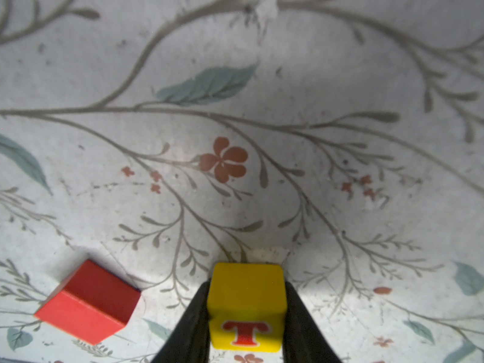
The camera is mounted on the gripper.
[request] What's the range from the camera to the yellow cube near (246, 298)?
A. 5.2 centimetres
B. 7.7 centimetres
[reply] B.
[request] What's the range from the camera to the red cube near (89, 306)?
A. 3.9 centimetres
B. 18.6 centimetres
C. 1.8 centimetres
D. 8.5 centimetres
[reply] D.
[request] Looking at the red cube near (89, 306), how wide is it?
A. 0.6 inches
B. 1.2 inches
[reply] B.
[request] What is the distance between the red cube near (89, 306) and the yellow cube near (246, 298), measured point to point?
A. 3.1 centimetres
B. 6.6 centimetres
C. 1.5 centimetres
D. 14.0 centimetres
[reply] B.
